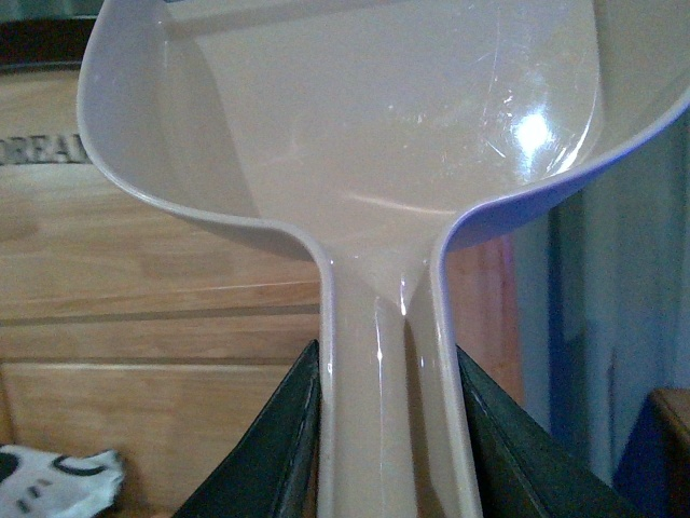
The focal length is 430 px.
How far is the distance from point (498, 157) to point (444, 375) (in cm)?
11.8

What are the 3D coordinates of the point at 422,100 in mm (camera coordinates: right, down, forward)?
(33, -70, 185)

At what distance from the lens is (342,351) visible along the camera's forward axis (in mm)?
89

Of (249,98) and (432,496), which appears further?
(249,98)

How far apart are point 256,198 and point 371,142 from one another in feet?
0.180

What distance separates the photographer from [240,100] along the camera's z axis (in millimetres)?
201

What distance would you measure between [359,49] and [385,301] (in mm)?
140

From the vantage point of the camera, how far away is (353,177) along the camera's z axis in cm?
18.1

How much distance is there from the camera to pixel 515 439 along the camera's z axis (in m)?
0.068

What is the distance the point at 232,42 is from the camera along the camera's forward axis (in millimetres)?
207

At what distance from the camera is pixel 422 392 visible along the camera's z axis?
87 millimetres

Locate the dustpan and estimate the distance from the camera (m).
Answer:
[377,130], 0.185 m

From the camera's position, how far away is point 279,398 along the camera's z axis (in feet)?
0.254

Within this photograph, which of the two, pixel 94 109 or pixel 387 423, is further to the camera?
pixel 94 109

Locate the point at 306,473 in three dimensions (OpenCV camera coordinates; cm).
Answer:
(-0.7, 3.7, 7.6)

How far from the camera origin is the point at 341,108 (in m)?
0.191

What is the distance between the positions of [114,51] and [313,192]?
0.345 feet

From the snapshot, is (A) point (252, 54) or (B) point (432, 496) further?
(A) point (252, 54)
